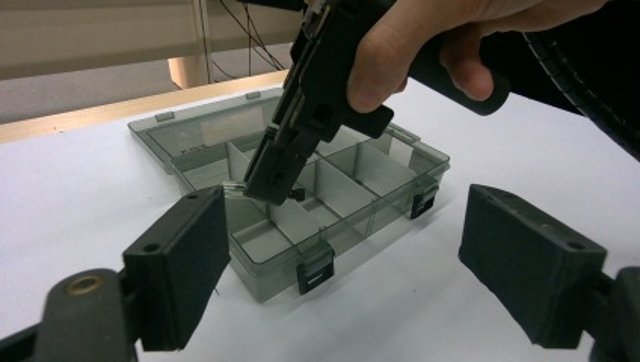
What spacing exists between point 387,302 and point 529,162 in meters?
0.270

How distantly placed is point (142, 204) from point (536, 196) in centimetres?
36.6

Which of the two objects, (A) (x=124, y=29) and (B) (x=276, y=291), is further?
(A) (x=124, y=29)

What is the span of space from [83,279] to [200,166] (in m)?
0.224

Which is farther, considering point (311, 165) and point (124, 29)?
point (124, 29)

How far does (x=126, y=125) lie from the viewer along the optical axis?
1.213ft

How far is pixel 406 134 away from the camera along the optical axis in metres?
0.325

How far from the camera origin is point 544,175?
1.156 ft

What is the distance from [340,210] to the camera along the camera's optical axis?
27.1 centimetres

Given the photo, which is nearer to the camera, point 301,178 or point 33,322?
point 33,322

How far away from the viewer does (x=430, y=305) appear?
0.216m

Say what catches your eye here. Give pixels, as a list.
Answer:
- smoky grey divided organiser box (363, 177)

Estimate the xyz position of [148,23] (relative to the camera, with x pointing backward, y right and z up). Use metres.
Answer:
(-1.419, -0.748, 0.690)

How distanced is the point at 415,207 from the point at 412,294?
72mm

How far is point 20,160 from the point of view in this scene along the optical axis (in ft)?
0.996

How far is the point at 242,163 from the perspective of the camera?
0.266m

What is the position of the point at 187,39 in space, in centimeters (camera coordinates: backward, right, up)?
(-156.4, -63.4, 67.9)

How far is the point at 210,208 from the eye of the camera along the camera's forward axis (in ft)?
0.289
